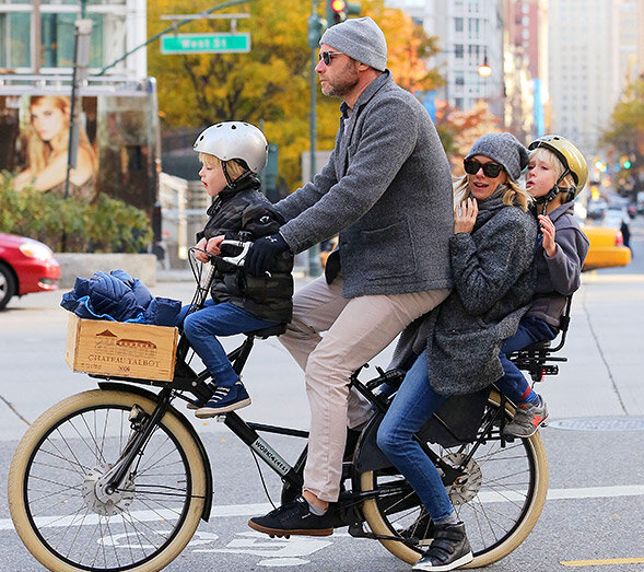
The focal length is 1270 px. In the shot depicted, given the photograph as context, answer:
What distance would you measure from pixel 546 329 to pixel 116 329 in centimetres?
161

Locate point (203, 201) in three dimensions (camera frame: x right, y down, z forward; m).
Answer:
(-3.84, -2.74, 41.23)

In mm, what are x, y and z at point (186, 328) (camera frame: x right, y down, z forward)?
(-490, 154, 4587)

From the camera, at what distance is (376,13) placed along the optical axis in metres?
41.9

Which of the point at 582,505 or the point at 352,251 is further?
the point at 582,505

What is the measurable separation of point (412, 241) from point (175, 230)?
31785 millimetres

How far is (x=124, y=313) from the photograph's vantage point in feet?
15.1

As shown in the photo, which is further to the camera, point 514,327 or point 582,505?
point 582,505

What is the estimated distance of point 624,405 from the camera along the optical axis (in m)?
9.28

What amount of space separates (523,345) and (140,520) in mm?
1584

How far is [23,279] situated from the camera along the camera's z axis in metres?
17.3

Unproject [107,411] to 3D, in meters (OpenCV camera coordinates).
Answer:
(-0.79, 0.46, 4.67)

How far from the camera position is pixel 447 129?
5848cm

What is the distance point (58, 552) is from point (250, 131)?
1.72 metres

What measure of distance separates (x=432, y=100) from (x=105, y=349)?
58855mm

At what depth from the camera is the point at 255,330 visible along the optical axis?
4.69 meters

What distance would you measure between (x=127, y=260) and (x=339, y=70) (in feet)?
63.7

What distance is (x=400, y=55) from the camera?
146ft

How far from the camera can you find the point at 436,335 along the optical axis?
4.70m

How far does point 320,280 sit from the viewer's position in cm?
496
